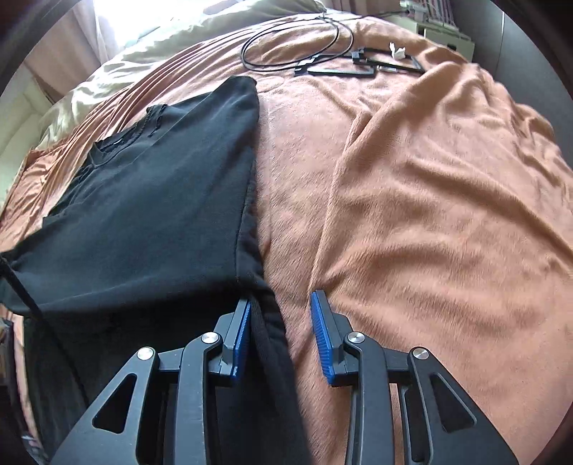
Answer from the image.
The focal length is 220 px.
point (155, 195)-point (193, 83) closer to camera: point (155, 195)
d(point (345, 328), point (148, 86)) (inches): 23
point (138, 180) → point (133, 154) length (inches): 4
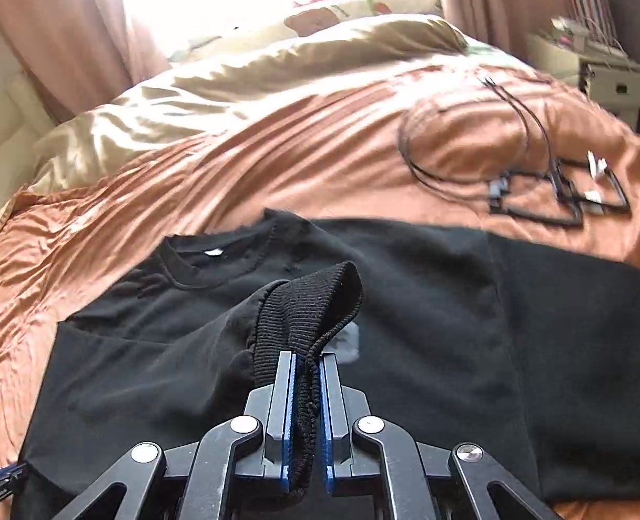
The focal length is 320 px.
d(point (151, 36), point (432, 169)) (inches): 51
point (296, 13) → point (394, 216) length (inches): 50
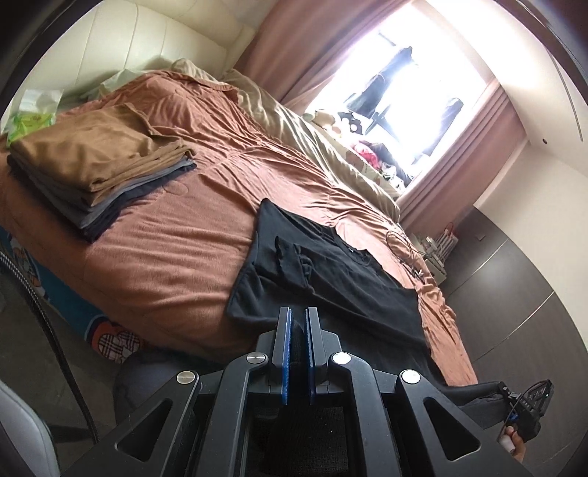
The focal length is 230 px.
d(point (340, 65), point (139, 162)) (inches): 66
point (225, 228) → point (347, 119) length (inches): 87
